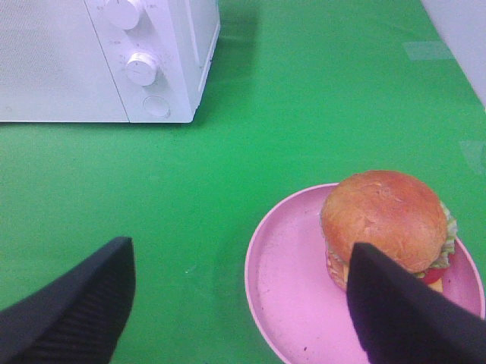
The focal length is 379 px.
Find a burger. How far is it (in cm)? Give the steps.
Location: (383, 220)
Edges: (322, 229), (456, 232)
Size in the image = √((456 - 322)² + (232 - 229)²) = 134 px
Real size ≈ 11.1 cm
Depth = focal length × real size / size in the image = 379 × 11.1 / 134 = 31.4 cm
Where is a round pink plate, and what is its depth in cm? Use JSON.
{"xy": [292, 281], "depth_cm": 37.0}
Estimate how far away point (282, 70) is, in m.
0.626
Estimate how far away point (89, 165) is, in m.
0.512
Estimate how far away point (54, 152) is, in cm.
53.4
